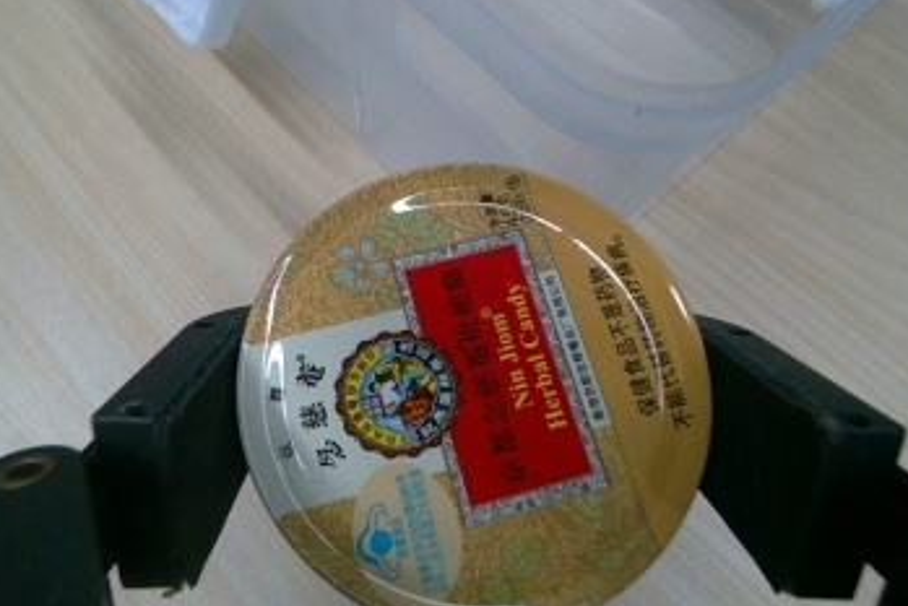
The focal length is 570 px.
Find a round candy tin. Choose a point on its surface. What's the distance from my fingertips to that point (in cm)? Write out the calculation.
Where the fingertips would meet: at (449, 331), depth ~ 11.2 cm
Round candy tin: at (477, 414), depth ~ 7.1 cm
Ahead = object depth - fingertip depth = 7.1 - 11.2 = -4.1 cm
Right of the fingertips ~ 0.0 cm
Down from the fingertips ~ 0.8 cm
Total distance = sqrt(ahead**2 + right**2 + down**2) = sqrt((-4.1)**2 + 0.0**2 + 0.8**2) = 4.2 cm
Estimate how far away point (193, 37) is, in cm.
16.9
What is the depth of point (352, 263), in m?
0.08
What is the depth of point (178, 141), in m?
0.22
